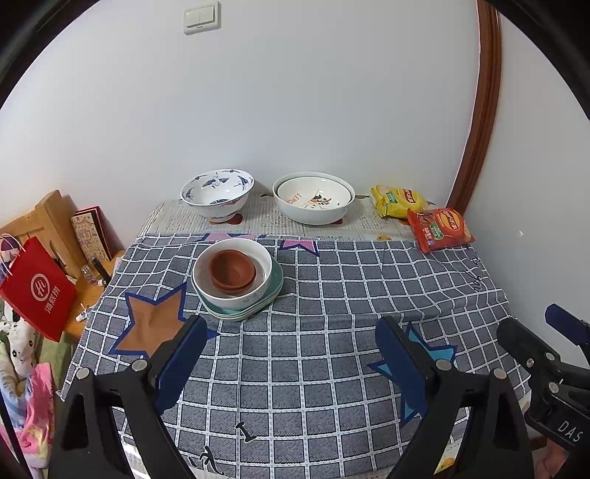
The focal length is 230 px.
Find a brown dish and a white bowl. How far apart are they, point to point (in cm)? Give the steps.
Brown dish: pixel (232, 272), depth ≈ 35.3 cm
White bowl: pixel (254, 250), depth ≈ 36.7 cm
Gap in the image plane ≈ 4.9 cm
Depth gap = 36.7 - 35.3 = 1.4 cm
Straight-line distance = √(gap in the image plane² + depth gap²) = √(4.9² + 1.4²) = 5.1 cm
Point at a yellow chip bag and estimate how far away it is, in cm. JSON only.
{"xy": [392, 202], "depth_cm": 53.5}
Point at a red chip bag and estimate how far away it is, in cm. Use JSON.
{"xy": [439, 228], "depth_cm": 46.0}
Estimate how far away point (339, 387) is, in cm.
27.2
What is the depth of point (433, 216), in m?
0.474
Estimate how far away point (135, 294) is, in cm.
33.9
